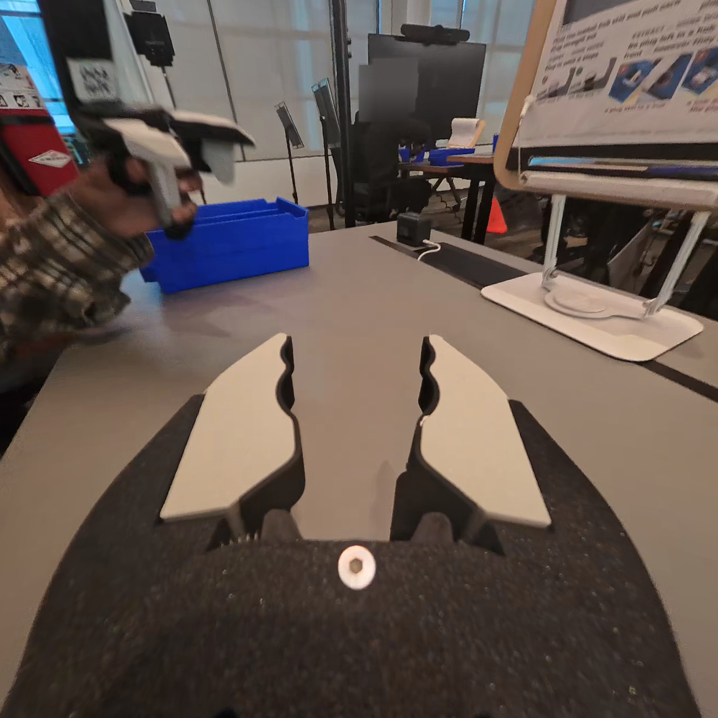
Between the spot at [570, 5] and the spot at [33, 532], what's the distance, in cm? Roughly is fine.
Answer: 67 cm
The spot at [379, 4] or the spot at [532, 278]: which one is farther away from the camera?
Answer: The spot at [379, 4]
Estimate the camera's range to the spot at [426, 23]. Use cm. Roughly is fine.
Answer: 419 cm
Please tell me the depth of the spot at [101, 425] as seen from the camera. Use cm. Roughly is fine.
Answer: 28 cm
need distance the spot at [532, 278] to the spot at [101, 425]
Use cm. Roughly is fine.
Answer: 61 cm
